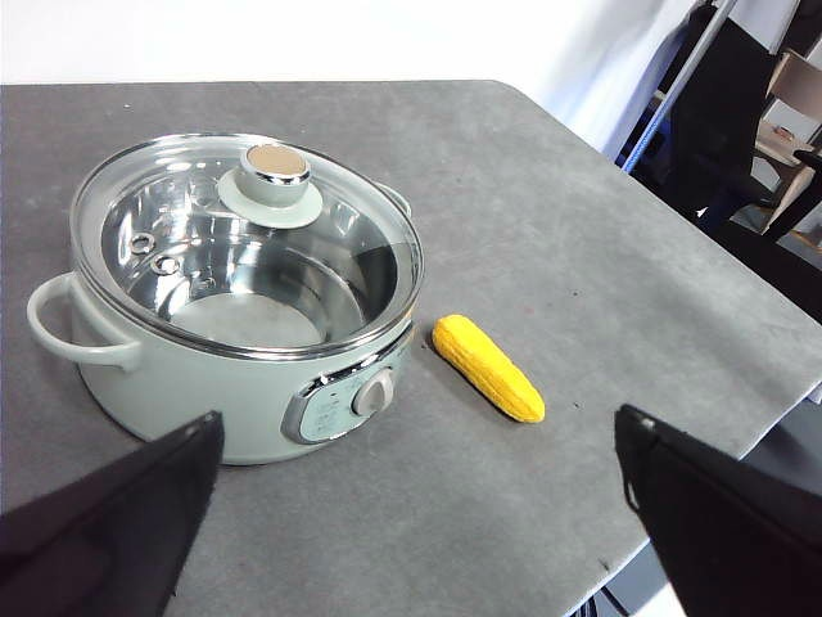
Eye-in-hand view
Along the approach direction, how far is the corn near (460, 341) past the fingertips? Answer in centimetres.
Estimated 39.9 cm.
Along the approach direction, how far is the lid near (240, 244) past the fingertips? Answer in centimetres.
Estimated 37.6 cm.
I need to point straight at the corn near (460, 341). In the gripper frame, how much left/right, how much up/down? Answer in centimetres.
It's 3.9 cm to the right and 15.3 cm down in the gripper's frame.
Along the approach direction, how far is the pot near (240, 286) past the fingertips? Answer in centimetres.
Estimated 38.8 cm.
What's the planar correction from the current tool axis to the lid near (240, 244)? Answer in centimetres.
The in-plane displacement from the gripper axis to the lid near (240, 244) amounts to 15.5 cm to the left and 5.2 cm down.
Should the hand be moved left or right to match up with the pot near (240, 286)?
Left, no doubt.
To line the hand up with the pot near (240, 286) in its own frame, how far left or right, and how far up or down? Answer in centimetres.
The sideways and vertical offset from the gripper's axis to the pot near (240, 286) is 16.3 cm to the left and 9.4 cm down.
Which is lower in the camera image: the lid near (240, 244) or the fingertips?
In the camera image, the fingertips appear lower than the lid near (240, 244).
